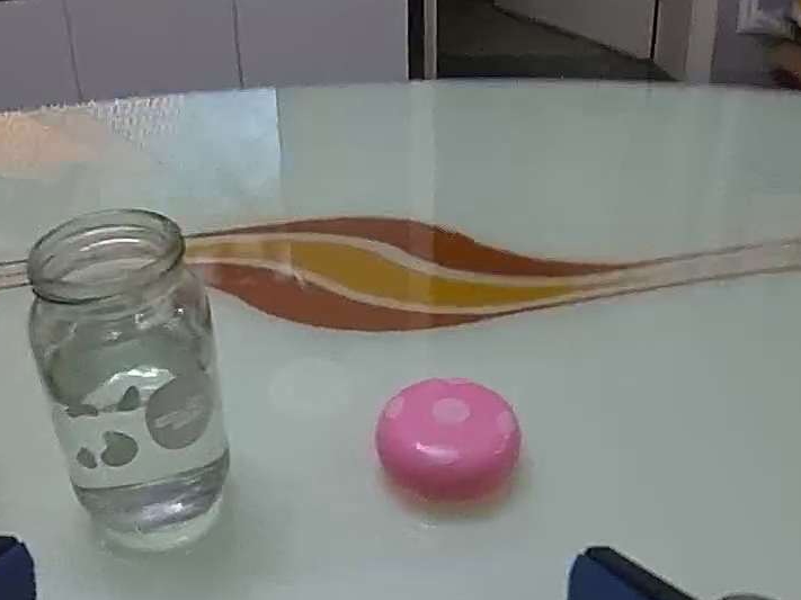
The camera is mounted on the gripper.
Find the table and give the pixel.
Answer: (x=521, y=164)
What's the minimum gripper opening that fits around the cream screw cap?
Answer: not in the image
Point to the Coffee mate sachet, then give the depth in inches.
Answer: not in this picture
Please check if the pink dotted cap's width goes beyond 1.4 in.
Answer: yes
